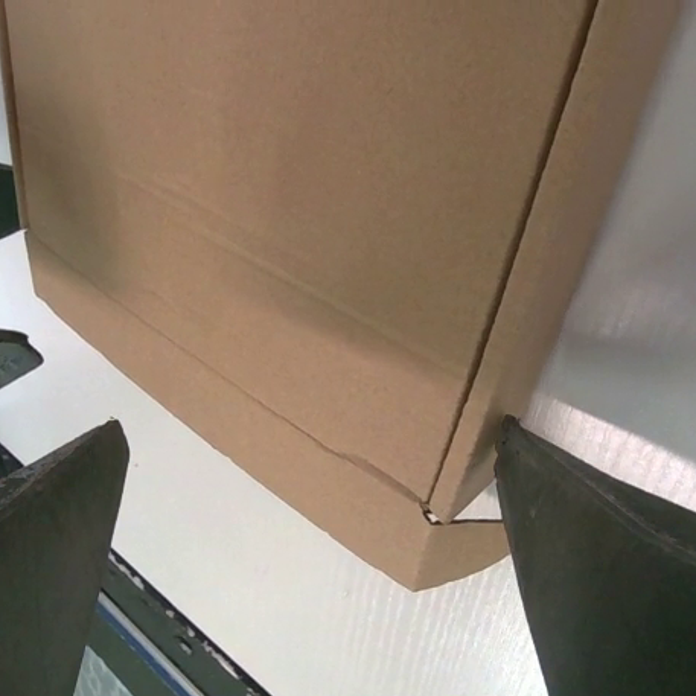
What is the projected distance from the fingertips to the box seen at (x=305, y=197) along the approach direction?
38 mm
